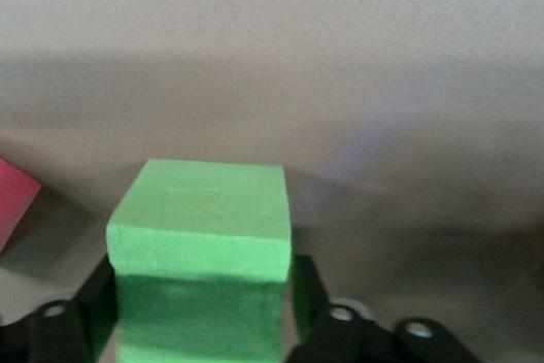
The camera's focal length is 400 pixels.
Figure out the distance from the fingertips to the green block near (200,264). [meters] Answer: 0.040 m in a straight line.
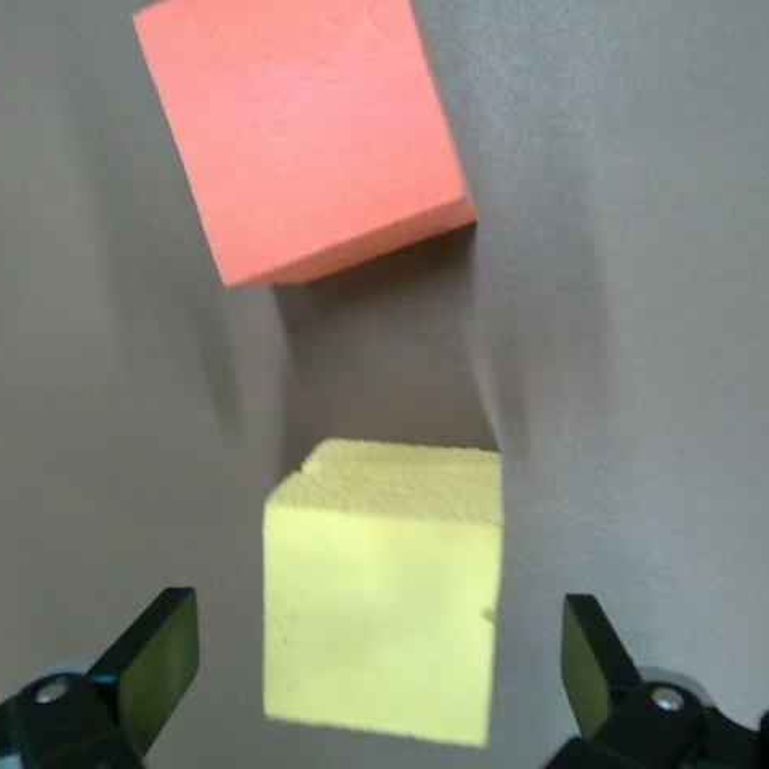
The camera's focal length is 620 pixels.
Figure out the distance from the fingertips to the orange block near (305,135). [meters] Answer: 0.122 m in a straight line.
